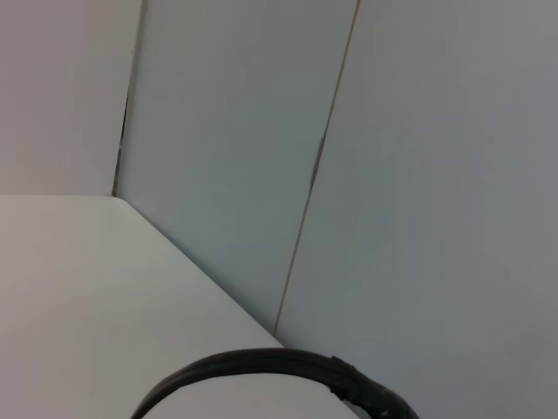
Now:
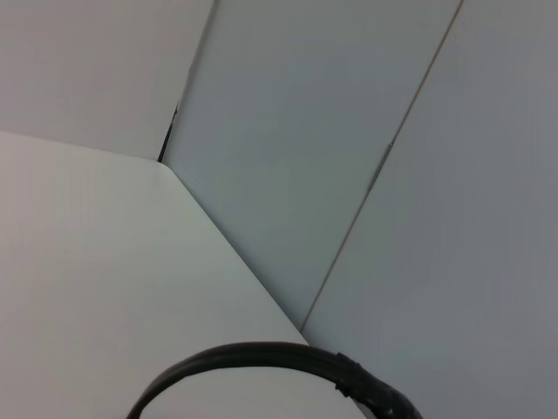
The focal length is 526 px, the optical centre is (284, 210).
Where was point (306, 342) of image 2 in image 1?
[282, 345]
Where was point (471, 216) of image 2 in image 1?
[406, 191]
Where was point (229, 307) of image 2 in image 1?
[198, 324]
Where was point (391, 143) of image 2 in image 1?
[324, 136]
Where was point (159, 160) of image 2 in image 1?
[113, 194]
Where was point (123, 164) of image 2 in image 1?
[76, 204]
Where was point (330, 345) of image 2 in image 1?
[306, 344]
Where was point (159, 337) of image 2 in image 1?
[128, 365]
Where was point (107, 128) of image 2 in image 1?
[54, 172]
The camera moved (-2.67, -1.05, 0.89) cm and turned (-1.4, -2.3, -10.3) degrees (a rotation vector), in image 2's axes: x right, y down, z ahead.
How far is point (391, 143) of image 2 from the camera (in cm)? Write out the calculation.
Same point in image 1: (324, 136)
Lens distortion: small
Without the rotation = (324, 136) rotated by (1.4, 2.3, 10.3) degrees = (359, 133)
Shift in x = 359 - 391 = -32 px
Pixels from centre = 359 - 284 = 75 px
Depth = (focal length * move right - pixels from centre * move ahead) / shift = (526 * (-2.67) - 75 * 0.89) / (-32) = (-1404.42 - 66.75) / (-32) = -1471.17 / (-32) = 46.0 cm
